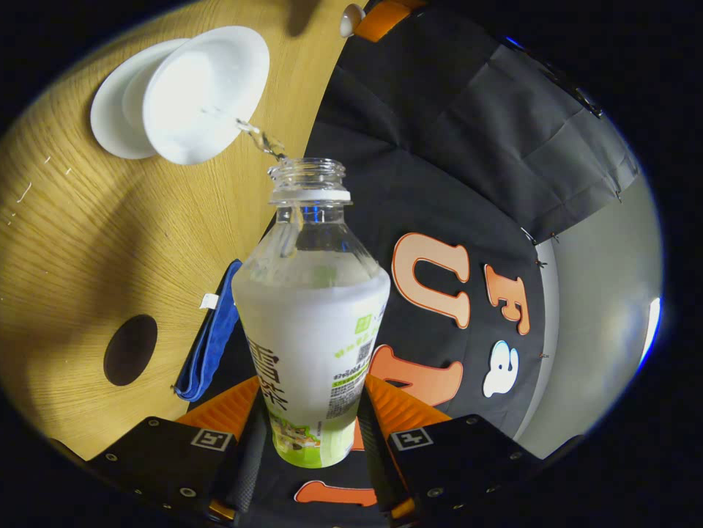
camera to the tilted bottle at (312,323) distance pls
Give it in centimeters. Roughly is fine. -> About 7 centimeters.
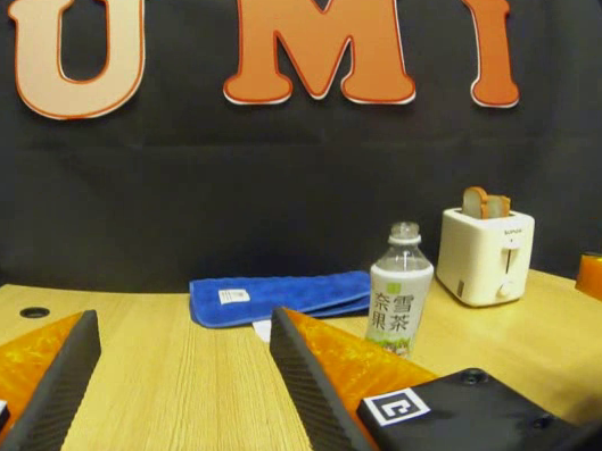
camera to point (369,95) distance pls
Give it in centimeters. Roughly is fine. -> About 67 centimeters.
